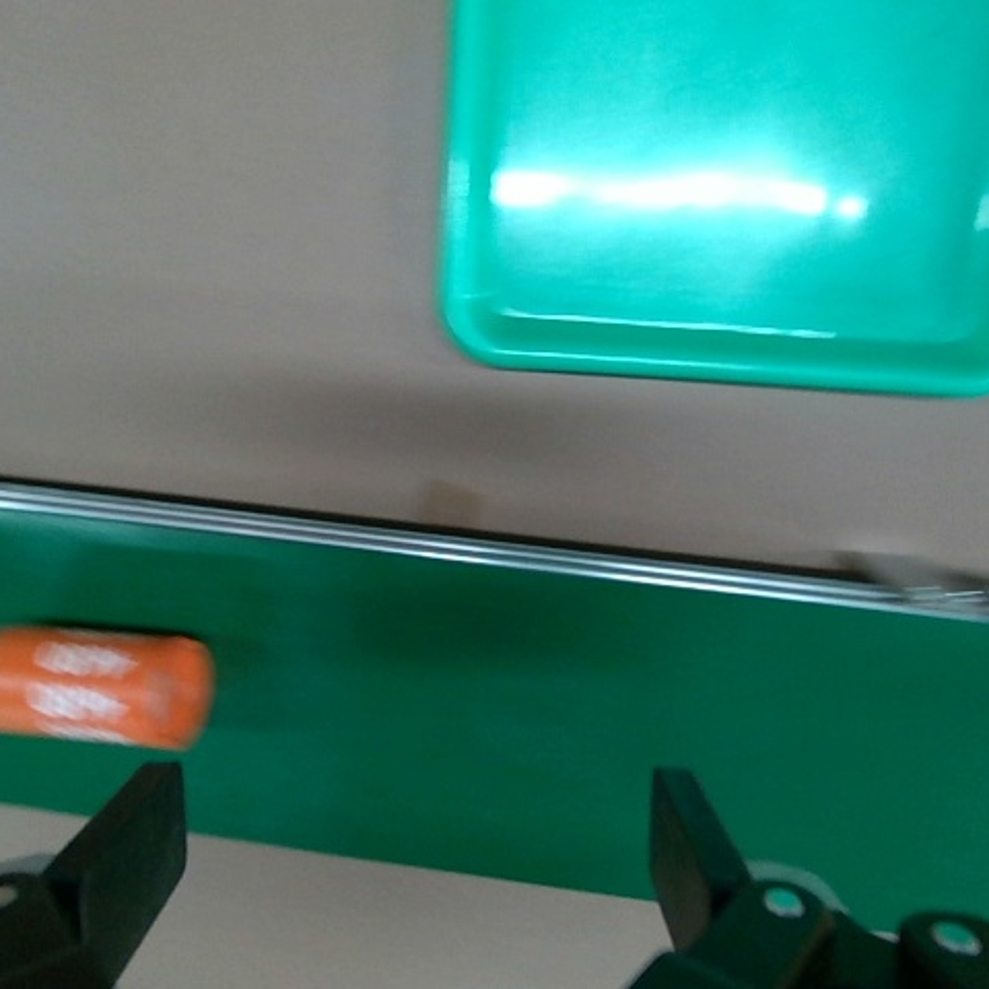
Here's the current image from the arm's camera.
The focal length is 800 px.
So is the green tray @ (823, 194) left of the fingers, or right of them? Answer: Right
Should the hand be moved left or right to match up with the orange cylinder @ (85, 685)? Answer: Left
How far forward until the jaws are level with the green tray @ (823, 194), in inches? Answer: Roughly 7.6 inches
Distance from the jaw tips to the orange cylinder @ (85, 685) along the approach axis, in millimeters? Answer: Roughly 161 millimeters
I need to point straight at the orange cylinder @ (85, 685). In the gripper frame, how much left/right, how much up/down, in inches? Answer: Left 5.9 inches, down 1.4 inches
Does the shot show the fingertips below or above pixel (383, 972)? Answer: Above
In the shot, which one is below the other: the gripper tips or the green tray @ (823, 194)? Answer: The gripper tips
